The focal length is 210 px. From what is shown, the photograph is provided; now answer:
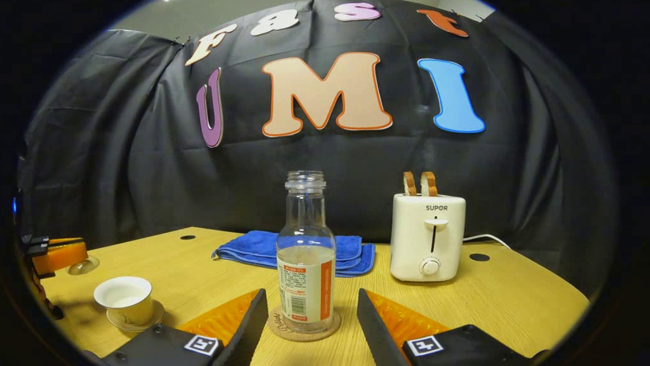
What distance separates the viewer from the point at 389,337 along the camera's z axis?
0.068 m

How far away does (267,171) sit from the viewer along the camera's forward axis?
601mm

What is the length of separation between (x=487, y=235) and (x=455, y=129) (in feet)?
1.192

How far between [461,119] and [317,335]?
63.3 centimetres

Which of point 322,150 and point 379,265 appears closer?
point 379,265

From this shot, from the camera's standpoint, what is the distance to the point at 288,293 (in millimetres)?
168

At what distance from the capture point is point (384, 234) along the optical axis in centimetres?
53.4

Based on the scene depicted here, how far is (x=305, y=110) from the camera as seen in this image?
1.837 ft

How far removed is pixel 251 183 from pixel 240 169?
0.069 m

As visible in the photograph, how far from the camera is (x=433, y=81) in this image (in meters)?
0.465

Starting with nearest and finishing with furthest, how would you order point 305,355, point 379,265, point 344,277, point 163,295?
point 305,355 < point 163,295 < point 344,277 < point 379,265

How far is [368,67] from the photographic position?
20.06 inches

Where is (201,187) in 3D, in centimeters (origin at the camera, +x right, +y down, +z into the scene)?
(-47.3, 0.5, 67.2)

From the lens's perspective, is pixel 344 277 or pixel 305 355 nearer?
pixel 305 355

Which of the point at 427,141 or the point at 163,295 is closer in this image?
the point at 163,295

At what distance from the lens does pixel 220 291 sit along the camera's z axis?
252 millimetres

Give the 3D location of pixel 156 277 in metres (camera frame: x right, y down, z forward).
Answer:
(-0.333, 0.198, 0.248)

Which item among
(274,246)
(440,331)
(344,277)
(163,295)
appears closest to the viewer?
(440,331)

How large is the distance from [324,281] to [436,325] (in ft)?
0.389

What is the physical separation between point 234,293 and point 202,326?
0.752 feet

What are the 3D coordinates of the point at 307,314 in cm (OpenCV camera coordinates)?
(-1.7, 15.2, 16.5)

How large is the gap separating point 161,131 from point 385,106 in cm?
93.5

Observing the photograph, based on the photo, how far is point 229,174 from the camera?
63.7 cm
